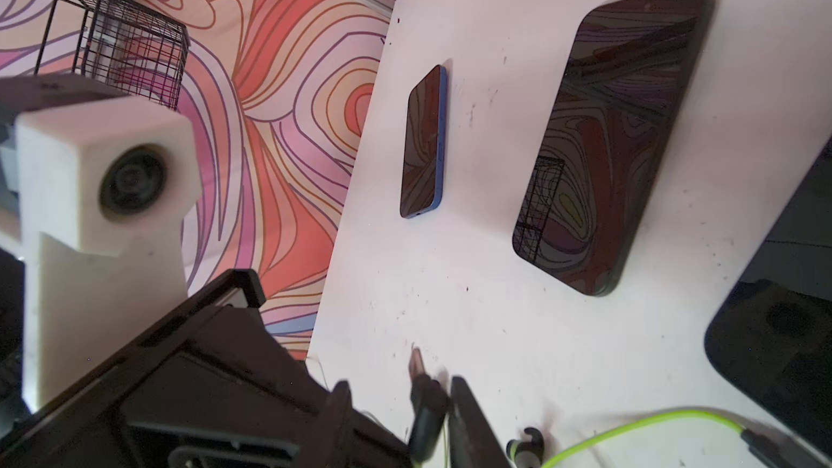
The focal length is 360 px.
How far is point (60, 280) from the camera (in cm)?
9.9
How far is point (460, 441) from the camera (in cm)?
7.8
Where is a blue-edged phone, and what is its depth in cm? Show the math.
Position in the image: (428, 99)
Opposite edges: (420, 213), (429, 72)
Size in pixels = √((429 - 420)² + (213 - 72)²) = 141 px
Real size ≈ 15.2 cm
Distance = focal length · real size / size in pixels = 360 · 15.2 / 141 = 38.8 cm
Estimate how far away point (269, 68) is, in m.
0.597
